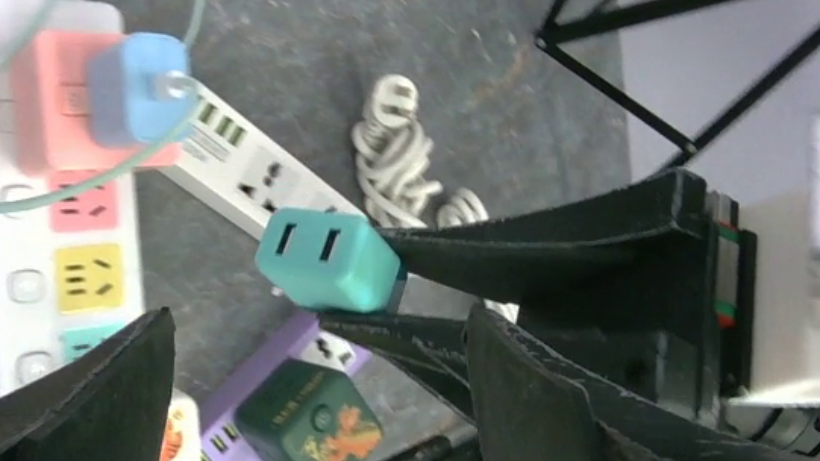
If crop_x is updated from the blue charger at [143, 99]'s center x to the green cube at [308, 425]'s center x, does the crop move toward the left or right?
[1] left [2] right
Answer: 2
On the horizontal interval spanning the centers of the blue charger at [143, 99] and the green cube at [308, 425], which end, left or right, is the blue charger at [143, 99] at?
[1] left [2] right
Answer: 1
Suppose a lens blur is added that grows stronger with distance from the camera. Which of the green cube at [308, 425] or the plug at [326, 258] would be more blurred?
[1] the green cube [2] the plug
Answer: 1
With pixel rows counted downward from the top edge, which has the larger row number, the plug at [326, 258] or the blue charger at [143, 99]?
[1] the blue charger [2] the plug
Answer: 2
If depth keying removed only the more distant of the green cube at [308, 425] and the plug at [326, 258], would the plug at [326, 258] disappear from the picture?
[1] yes [2] no
Answer: 2
